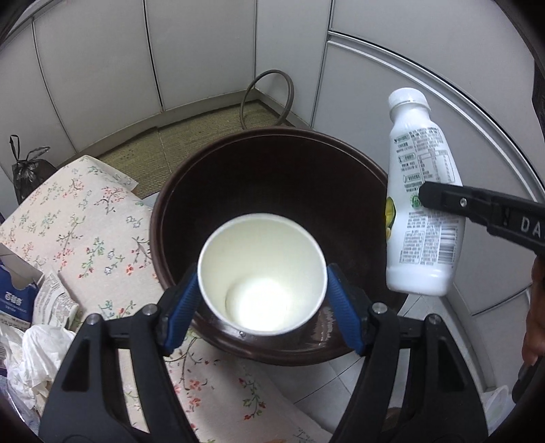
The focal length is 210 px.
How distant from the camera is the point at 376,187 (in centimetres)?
22.2

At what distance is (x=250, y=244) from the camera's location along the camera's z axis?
128 mm

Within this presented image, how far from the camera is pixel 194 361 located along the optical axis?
4.96 inches

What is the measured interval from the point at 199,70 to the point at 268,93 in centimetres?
28.8

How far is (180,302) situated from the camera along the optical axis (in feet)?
0.26

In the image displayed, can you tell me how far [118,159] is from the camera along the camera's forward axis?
25.05 inches

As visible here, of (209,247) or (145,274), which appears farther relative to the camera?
(145,274)

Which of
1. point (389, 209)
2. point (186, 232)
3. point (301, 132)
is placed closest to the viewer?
point (389, 209)

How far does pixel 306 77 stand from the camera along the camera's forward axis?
1.697ft

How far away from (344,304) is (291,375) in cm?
35.1

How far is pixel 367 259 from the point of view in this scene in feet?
0.83

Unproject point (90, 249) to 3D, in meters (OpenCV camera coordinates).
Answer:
(-0.194, 0.040, 0.174)

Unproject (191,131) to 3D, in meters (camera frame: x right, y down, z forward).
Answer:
(-0.273, -0.318, 0.725)

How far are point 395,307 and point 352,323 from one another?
0.317 feet

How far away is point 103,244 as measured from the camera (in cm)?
18.0

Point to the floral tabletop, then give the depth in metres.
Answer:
(85,218), 0.198 metres

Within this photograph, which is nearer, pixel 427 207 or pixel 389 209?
pixel 427 207

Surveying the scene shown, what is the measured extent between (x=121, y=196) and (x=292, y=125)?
670 mm

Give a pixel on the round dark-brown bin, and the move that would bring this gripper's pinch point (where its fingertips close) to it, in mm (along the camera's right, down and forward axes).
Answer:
(272,163), offset (13, -105, 151)
